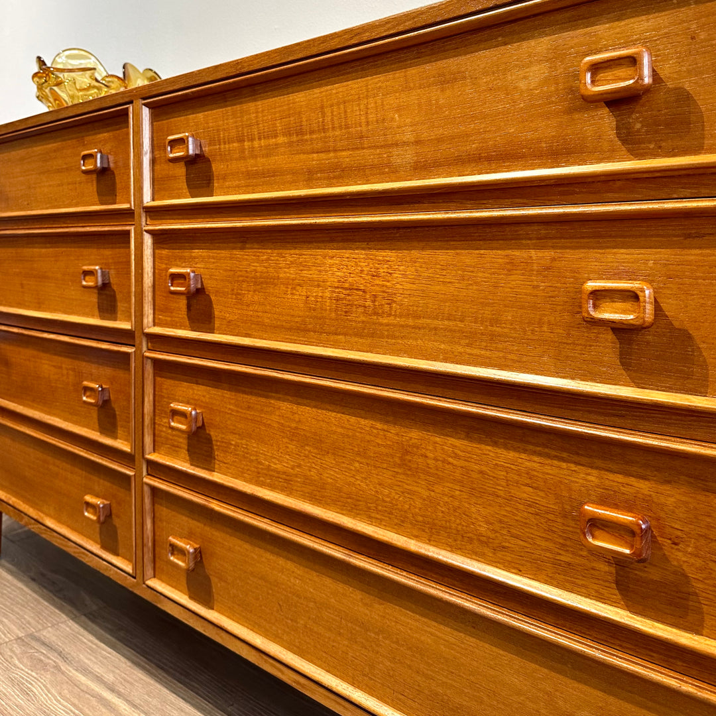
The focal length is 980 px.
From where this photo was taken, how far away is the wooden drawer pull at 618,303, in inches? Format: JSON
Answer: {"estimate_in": 27.7}
